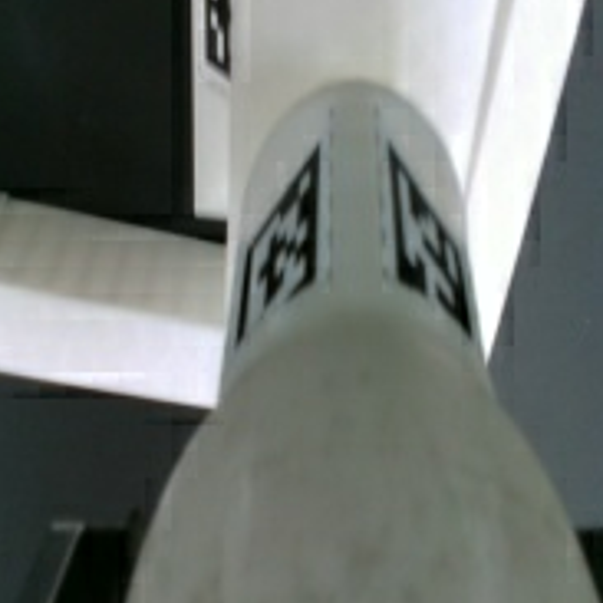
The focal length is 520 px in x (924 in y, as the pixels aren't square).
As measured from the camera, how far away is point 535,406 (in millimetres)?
231

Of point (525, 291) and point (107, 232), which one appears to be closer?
point (107, 232)

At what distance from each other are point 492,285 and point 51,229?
15.1 cm

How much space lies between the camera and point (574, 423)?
235mm

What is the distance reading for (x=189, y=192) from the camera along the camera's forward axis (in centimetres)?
19.1

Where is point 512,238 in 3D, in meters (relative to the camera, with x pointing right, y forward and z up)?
(0.067, 0.165, 0.011)

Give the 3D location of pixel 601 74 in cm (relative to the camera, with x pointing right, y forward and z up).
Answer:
(10.6, 18.3, 4.5)

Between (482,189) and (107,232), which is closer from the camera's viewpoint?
(482,189)

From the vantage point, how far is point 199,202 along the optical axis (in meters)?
0.189

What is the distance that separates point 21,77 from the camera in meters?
0.175

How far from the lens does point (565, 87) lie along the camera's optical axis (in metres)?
0.184

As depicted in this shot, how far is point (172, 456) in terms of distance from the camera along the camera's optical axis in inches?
9.15

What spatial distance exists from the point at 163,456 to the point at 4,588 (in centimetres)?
9.4

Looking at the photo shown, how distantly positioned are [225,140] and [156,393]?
0.055 meters

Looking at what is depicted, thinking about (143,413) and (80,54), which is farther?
(143,413)

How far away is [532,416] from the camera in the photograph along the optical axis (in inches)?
9.16

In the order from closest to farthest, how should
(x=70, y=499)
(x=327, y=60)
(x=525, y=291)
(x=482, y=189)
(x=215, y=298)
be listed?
(x=327, y=60) → (x=482, y=189) → (x=215, y=298) → (x=525, y=291) → (x=70, y=499)

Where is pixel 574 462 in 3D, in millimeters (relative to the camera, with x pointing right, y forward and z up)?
(128, 243, -42)

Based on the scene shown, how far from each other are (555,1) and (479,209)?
0.126 ft

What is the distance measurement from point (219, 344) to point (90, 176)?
0.193 ft

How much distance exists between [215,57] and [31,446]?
135mm

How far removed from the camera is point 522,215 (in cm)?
16.2

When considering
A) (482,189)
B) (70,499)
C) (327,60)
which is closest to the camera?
(327,60)
